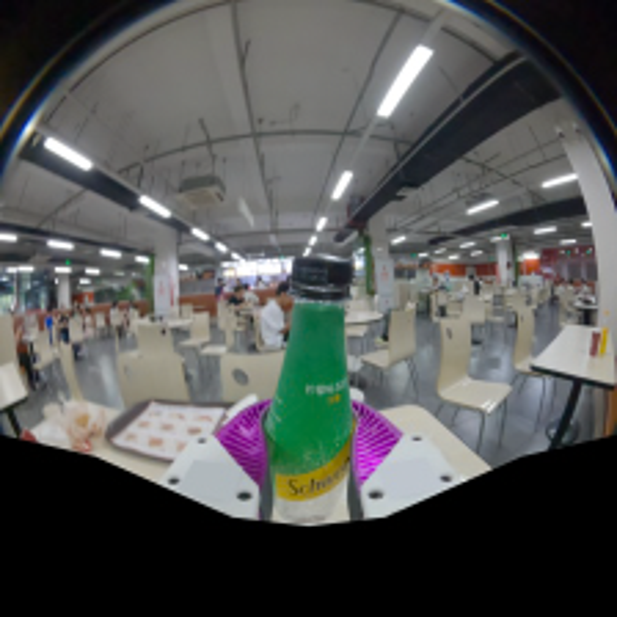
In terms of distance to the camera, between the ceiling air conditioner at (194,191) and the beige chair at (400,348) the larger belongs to the ceiling air conditioner.
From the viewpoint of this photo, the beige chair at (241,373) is seventy-nine centimetres away.
